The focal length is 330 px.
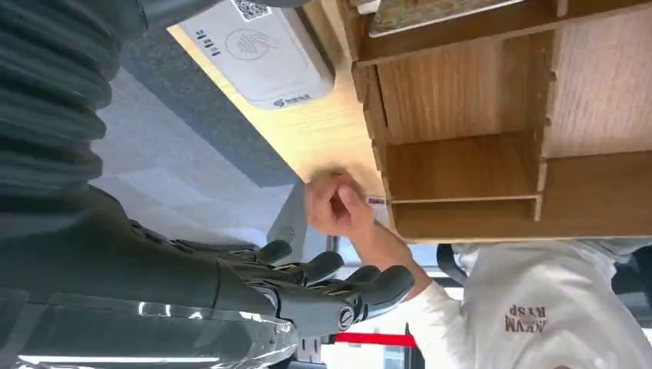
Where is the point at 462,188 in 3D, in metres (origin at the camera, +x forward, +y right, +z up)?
(0.226, 0.093, -0.001)

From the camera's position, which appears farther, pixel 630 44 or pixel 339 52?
pixel 339 52

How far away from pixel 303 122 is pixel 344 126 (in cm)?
4.4

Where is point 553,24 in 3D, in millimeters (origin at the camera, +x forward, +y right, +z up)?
(150, 104, 74)

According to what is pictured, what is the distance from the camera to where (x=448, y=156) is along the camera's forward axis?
24.2 centimetres

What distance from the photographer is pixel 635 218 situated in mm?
204

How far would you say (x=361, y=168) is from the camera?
0.434m

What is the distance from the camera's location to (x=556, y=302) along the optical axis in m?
0.720

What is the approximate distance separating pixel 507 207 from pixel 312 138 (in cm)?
22.1

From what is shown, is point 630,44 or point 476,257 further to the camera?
point 476,257

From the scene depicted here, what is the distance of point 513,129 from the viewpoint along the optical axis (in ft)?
0.758

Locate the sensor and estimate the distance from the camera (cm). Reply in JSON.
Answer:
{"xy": [257, 50], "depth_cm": 24.9}

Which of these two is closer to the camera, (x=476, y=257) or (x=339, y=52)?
(x=339, y=52)

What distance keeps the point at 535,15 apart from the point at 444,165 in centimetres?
10.8

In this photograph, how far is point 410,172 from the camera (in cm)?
24.7

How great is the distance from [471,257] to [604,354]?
335 millimetres

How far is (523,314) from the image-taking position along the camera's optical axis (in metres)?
0.727

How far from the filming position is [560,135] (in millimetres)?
228
